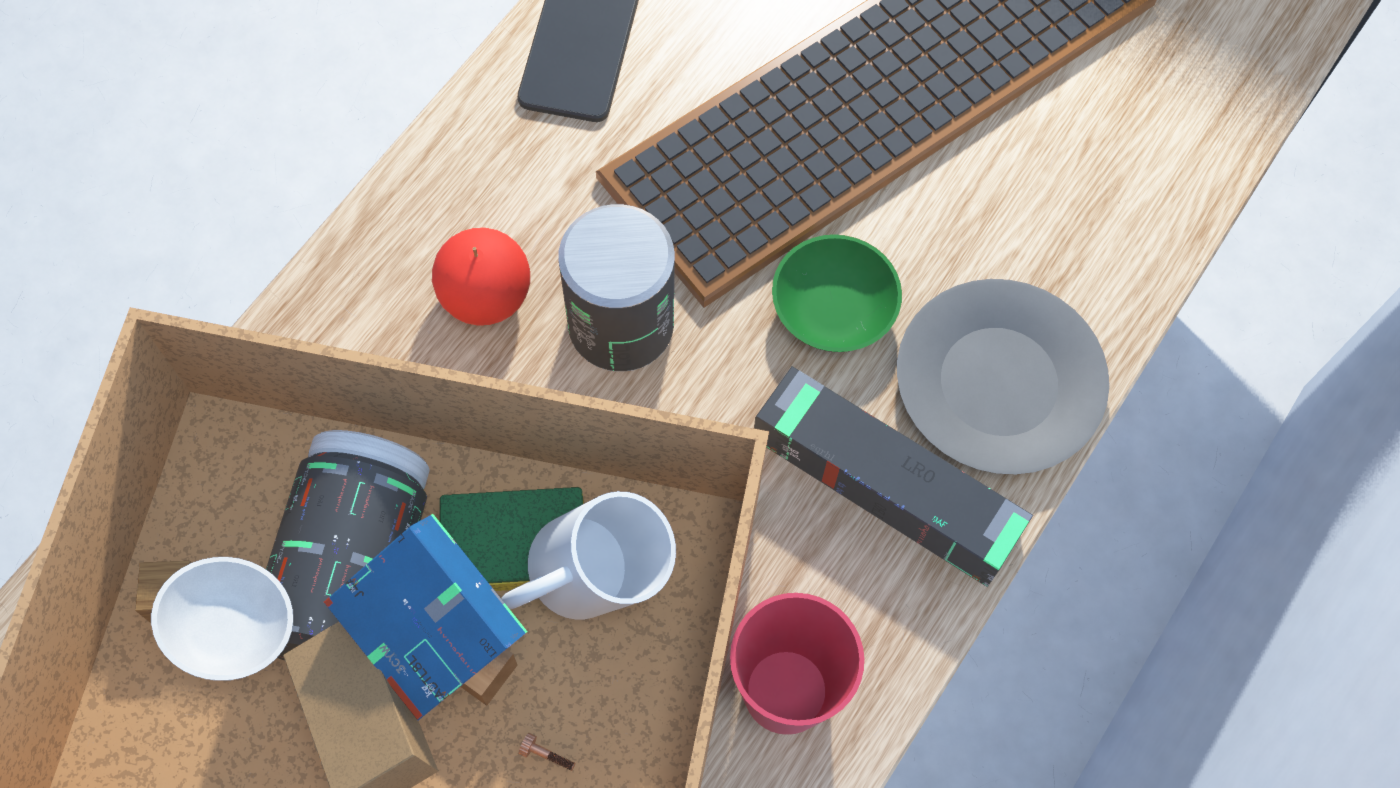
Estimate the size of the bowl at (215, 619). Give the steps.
Actual size ≈ 7.8 cm
Endpoints: (152, 619), (292, 619)
Size in the image = 292 - 152 = 140 px
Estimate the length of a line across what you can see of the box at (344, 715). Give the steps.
Actual size ≈ 5.4 cm
Endpoints: (310, 730), (397, 695)
Size in the image = √((397 - 310)² + (730 - 695)²) = 94 px
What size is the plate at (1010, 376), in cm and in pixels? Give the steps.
Actual size ≈ 14.5 cm
Endpoints: (897, 376), (1108, 376)
Size in the image = 1108 - 897 = 211 px
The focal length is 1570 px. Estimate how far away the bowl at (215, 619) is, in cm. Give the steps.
Distance = focal length × actual size / size in the image = 1570 × 7.8 / 140 = 87.5 cm
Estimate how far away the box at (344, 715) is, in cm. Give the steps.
Distance = focal length × actual size / size in the image = 1570 × 5.4 / 94 = 90.2 cm
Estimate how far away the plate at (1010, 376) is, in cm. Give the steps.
Distance = focal length × actual size / size in the image = 1570 × 14.5 / 211 = 107.9 cm
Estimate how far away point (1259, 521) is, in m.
1.68
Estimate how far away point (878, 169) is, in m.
1.14
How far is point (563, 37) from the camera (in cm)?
118.2
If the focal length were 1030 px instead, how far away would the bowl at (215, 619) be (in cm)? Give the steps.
Distance = focal length × actual size / size in the image = 1030 × 7.8 / 140 = 57.4 cm
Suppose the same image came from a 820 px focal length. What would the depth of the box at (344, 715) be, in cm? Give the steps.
Distance = focal length × actual size / size in the image = 820 × 5.4 / 94 = 47.1 cm
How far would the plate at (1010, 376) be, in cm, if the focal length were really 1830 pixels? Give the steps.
Distance = focal length × actual size / size in the image = 1830 × 14.5 / 211 = 125.8 cm
